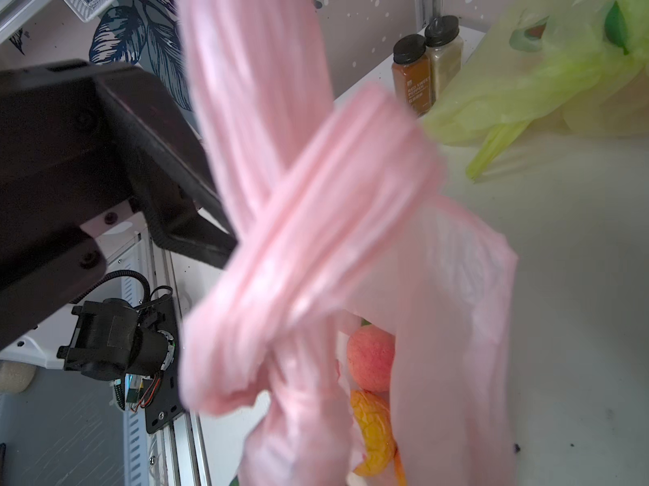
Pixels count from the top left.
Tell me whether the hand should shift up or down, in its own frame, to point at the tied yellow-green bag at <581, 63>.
You'd move up.
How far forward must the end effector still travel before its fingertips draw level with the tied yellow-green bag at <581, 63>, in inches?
Roughly 7.6 in ahead of the tips.
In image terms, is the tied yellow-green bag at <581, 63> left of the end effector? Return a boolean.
False
